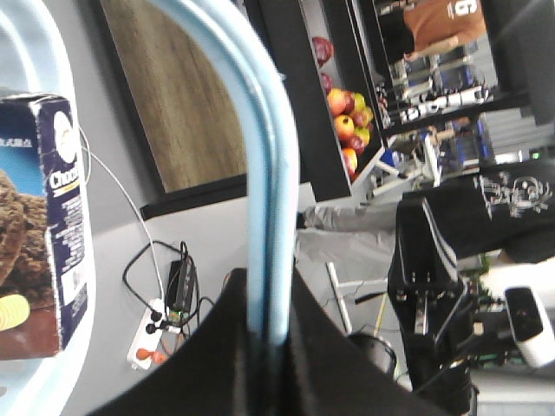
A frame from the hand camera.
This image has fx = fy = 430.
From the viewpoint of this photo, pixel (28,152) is 0.178 meters away.
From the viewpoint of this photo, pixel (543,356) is 0.339 meters away.
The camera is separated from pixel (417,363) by 0.376 meters.
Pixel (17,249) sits 0.187 meters from the camera.
